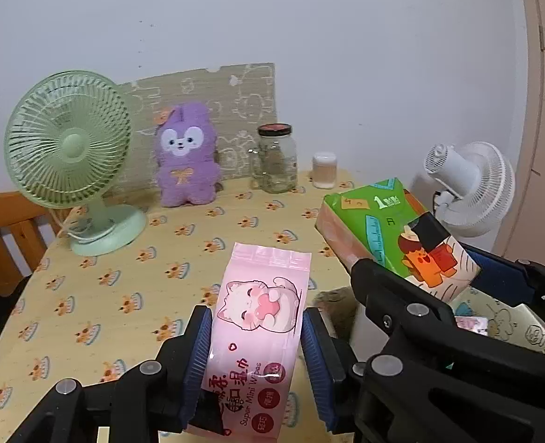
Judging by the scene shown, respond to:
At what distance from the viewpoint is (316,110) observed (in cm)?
67.2

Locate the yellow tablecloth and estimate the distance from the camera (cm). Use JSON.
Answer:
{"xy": [101, 315], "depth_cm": 32.7}

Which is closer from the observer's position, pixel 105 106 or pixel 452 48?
pixel 105 106

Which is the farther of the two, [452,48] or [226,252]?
[452,48]

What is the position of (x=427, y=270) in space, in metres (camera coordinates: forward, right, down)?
(0.108, 0.066, 0.020)

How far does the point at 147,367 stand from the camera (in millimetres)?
70

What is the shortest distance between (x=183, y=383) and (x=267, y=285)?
0.064 meters

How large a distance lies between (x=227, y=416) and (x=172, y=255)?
0.381 m

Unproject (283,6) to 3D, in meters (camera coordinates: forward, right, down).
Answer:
(0.529, 0.034, -0.496)

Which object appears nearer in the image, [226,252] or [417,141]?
[226,252]

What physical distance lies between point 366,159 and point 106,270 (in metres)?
0.690

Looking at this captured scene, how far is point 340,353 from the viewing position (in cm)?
8.2

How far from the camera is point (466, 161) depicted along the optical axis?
64.2 centimetres

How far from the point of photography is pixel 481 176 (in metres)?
0.635

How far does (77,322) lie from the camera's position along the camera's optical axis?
1.020ft

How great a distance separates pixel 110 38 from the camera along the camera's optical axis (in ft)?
1.534

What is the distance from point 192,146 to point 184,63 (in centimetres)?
20.1

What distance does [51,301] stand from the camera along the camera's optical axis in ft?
1.124
